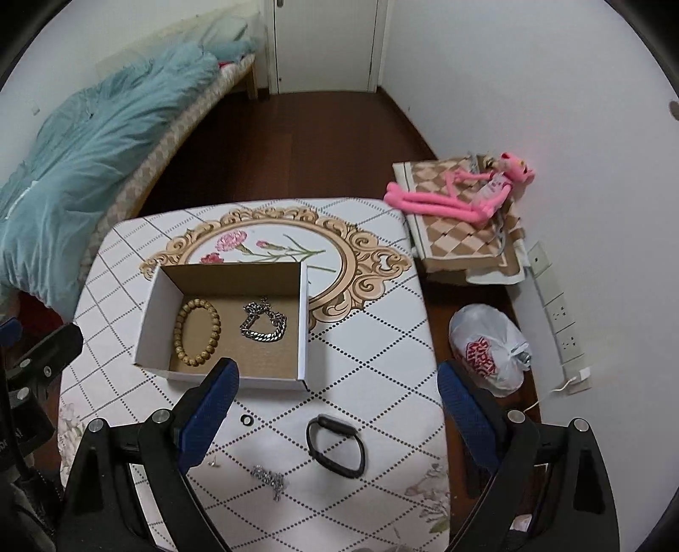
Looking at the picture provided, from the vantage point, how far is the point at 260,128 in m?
1.40

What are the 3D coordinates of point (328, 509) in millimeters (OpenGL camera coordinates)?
(-10, -228, -200)

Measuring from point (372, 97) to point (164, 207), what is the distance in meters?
1.83

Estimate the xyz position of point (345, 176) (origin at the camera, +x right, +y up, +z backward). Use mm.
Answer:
(36, 529, -1150)

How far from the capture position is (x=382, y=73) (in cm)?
165.2

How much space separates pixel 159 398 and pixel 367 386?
9.89 inches

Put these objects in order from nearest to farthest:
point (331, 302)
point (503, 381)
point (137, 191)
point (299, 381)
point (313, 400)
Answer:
1. point (299, 381)
2. point (313, 400)
3. point (331, 302)
4. point (137, 191)
5. point (503, 381)

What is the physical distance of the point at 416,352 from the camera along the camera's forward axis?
11.47 inches

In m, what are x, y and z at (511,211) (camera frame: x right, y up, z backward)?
(0.540, 0.241, -0.662)

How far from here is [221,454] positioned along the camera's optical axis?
222 mm

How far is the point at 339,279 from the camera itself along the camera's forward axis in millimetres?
337

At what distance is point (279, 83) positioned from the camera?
168.3 cm

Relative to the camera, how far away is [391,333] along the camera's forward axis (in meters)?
0.30

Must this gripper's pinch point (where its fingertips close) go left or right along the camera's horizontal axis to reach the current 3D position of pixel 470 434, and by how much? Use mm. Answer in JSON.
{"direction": "right", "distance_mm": 45}

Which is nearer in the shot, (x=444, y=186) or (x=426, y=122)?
(x=444, y=186)

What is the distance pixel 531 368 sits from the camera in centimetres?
62.9

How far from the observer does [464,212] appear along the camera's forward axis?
71.4 cm

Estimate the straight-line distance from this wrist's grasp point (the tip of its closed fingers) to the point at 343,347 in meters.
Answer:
0.17

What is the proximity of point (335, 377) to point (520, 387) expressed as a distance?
28.83 inches

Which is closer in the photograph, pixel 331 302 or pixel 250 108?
pixel 331 302

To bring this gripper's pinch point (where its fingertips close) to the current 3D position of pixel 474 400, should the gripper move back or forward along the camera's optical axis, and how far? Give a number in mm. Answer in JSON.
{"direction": "back", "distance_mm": 53}

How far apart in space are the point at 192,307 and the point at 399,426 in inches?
11.26

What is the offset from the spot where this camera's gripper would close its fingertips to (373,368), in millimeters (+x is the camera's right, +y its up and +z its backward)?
(39, -52, -152)

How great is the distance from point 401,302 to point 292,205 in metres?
0.23

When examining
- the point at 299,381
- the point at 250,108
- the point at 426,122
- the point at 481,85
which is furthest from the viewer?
the point at 250,108

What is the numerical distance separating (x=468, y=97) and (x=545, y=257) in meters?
0.72

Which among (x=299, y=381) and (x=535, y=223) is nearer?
(x=299, y=381)
